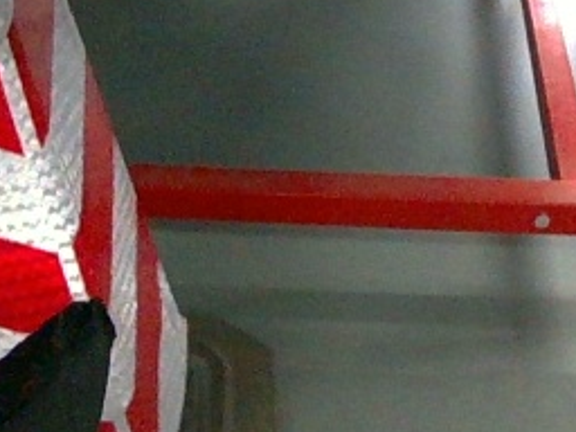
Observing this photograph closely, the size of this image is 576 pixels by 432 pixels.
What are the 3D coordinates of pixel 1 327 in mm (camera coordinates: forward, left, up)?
(569, 169, -65)

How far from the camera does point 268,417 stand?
81.7cm

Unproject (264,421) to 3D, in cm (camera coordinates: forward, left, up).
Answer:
(81.1, 1.8, -17.7)

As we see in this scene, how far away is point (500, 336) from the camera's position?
0.91 metres

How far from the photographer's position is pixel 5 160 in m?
0.52

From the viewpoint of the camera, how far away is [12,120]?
1.663 ft

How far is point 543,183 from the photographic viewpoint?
86.7cm

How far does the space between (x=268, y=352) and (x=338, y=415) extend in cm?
8.9

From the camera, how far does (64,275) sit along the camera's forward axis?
0.56 m

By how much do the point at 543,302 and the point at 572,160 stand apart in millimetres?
156

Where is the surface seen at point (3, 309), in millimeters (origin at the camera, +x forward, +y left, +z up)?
(563, 166, -54)

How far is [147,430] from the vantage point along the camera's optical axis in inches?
25.36

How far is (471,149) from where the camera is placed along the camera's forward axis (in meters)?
1.21

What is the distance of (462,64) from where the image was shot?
1419mm
